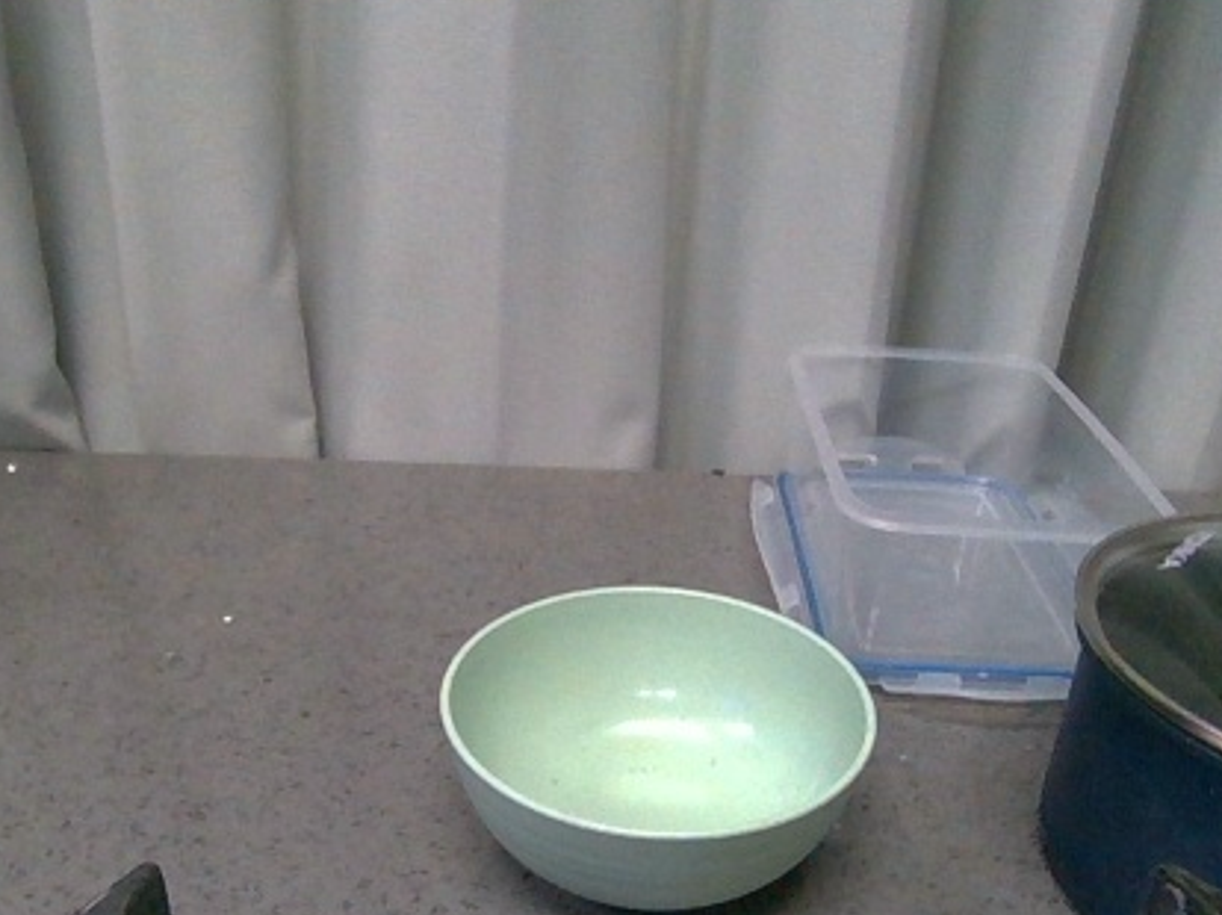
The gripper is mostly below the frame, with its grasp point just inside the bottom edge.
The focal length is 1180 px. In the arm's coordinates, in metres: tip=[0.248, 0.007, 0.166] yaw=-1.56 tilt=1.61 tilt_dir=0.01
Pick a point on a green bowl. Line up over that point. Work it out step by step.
Green bowl: at (659, 745)
Going straight down, the gripper lands: below the picture
Gap right in the picture ≈ 0.033 m
Gap up in the picture ≈ 0.279 m
Picture right, in the arm's axes = (cos(yaw), sin(yaw)) = (cos(-1.56), sin(-1.56)) = (0.011, -1.000)
Picture up, in the arm's axes = (-sin(yaw), cos(yaw)) = (1.000, 0.011)
Move = gap right · picture right + gap up · picture up = 0.033 · (0.011, -1.000) + 0.279 · (1.000, 0.011) = (0.279, -0.030) m
Target = tip + move = (0.248, 0.007) + (0.279, -0.030) = (0.527, -0.023) m
Distance to move = √(0.279² + (-0.030)²) = 0.281 m
Lined up to begin with (within 0.02 m)? 0.281 ≥ 0.02, so no
